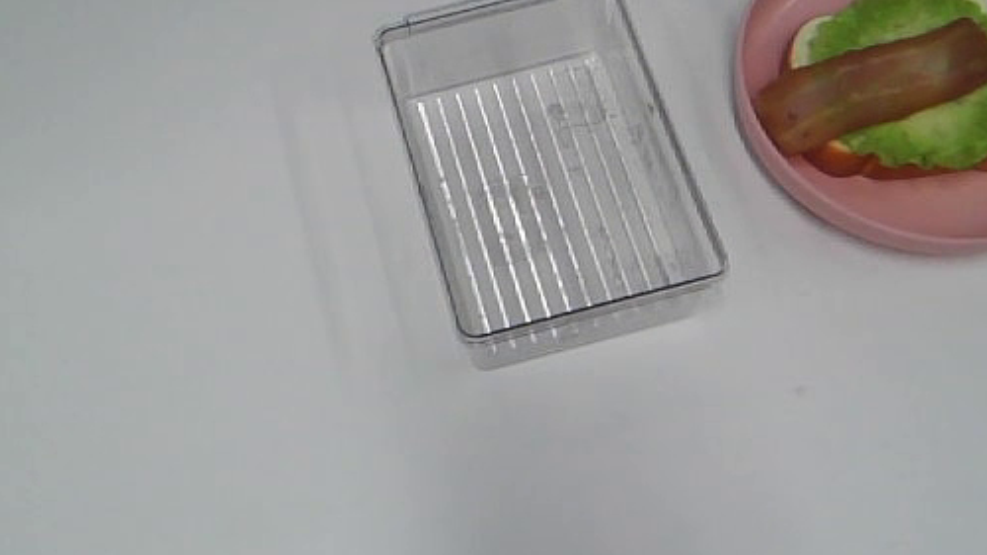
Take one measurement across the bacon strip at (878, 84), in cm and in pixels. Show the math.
Real size ≈ 4.0 cm
Edge pixels: (866, 47), (890, 118)
Apparent size = √((890 − 866)² + (118 − 47)²) = 75 px
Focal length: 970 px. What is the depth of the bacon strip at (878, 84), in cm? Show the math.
Distance = focal length × real size / apparent size = 970 × 4.0 / 75 = 51.7 cm
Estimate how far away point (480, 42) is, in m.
0.53
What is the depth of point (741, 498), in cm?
46.7
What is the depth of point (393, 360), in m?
0.50
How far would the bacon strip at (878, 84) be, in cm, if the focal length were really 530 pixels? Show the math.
Distance = focal length × real size / apparent size = 530 × 4.0 / 75 = 28.3 cm
